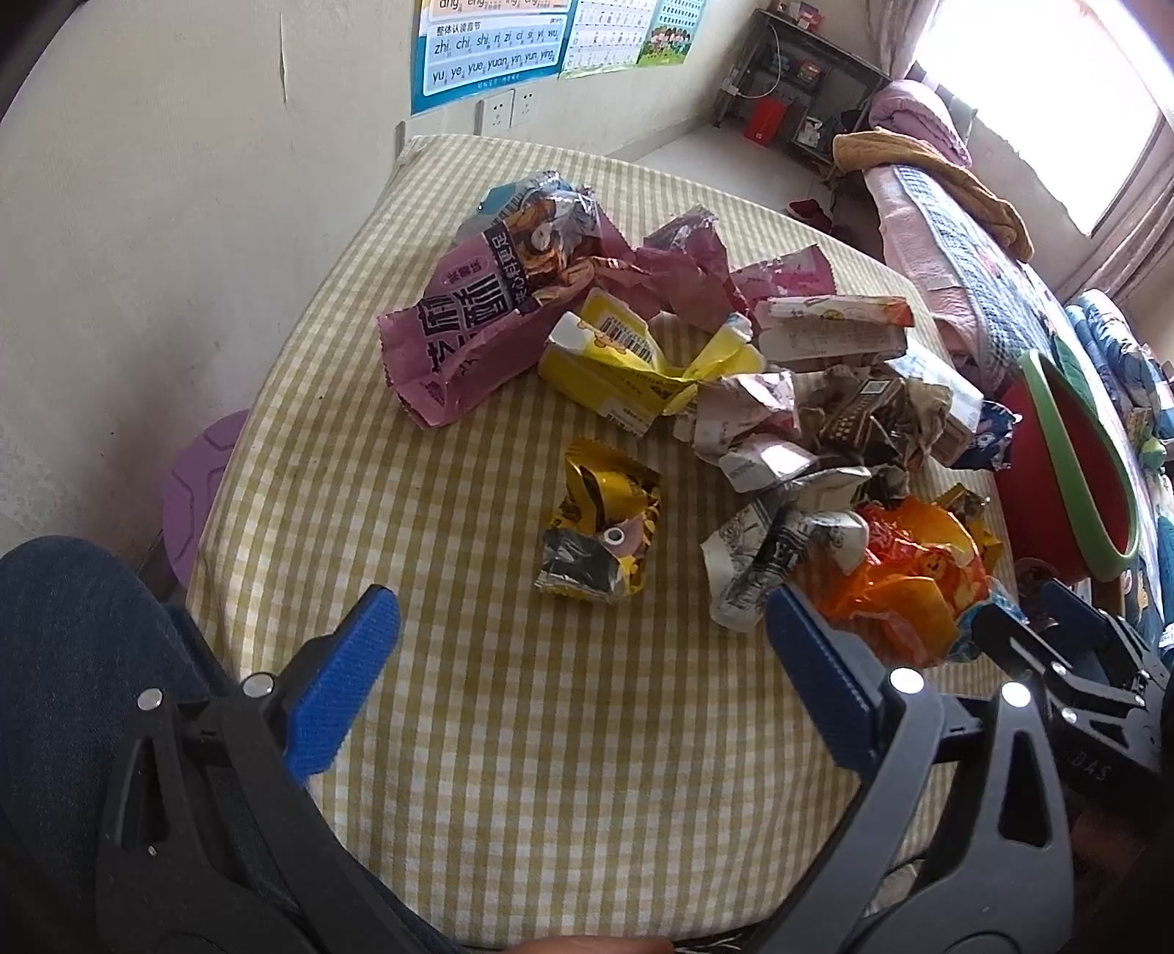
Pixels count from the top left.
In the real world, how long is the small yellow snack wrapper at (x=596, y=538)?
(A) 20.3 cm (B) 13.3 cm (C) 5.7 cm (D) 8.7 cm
(C)
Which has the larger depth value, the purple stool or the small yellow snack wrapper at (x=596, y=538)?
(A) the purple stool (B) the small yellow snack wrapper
(A)
